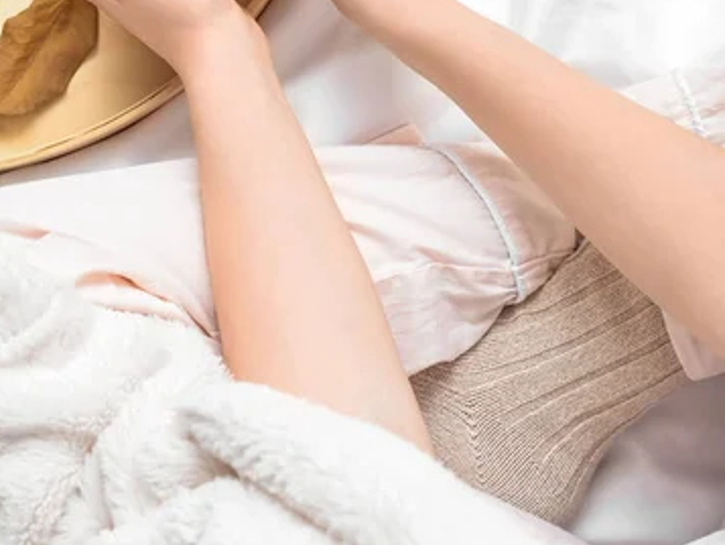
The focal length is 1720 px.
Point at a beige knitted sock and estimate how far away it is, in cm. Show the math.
Position in the image: (551, 387)
Edges: (462, 476), (642, 295)
Size in pixels = sqrt((642 - 462)**2 + (476 - 295)**2) = 255 px
Physical size ~ 13.4 cm
Distance from the camera = focal length * physical size / size in pixels = 1720 * 13.4 / 255 = 90.4 cm
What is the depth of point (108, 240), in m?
0.843
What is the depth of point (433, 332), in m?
0.885
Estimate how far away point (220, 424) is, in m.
0.723
